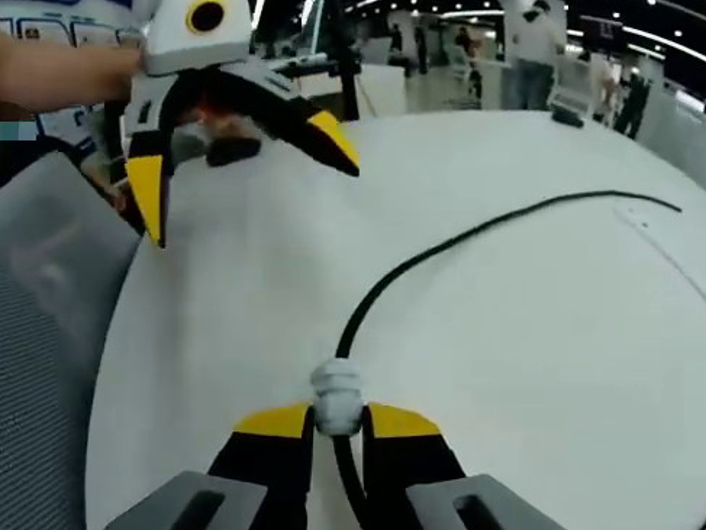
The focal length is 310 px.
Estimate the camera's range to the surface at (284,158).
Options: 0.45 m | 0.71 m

0.45 m

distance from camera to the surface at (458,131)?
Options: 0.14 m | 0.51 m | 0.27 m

0.51 m

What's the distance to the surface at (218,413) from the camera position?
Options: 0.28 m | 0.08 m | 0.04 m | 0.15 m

0.15 m

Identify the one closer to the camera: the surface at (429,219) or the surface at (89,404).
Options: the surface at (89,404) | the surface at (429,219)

the surface at (89,404)

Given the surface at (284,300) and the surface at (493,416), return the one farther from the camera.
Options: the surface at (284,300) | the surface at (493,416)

the surface at (284,300)

